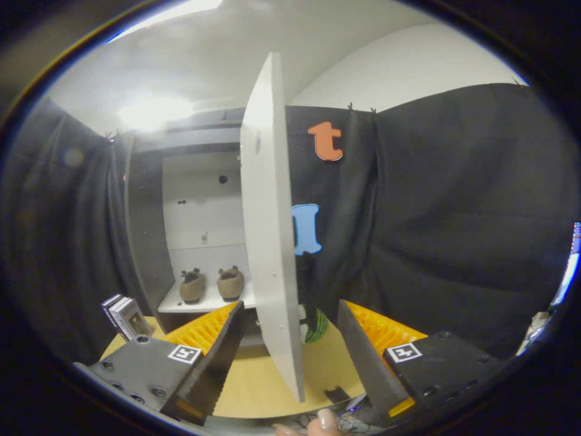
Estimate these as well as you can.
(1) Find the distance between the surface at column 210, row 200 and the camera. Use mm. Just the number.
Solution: 771
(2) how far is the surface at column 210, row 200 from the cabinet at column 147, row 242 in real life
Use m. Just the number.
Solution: 0.33
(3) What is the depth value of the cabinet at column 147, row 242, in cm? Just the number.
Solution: 52
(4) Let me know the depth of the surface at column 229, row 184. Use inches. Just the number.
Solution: 31
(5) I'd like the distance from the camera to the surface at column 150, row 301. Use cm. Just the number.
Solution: 43
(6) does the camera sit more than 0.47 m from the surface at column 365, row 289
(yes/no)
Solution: yes
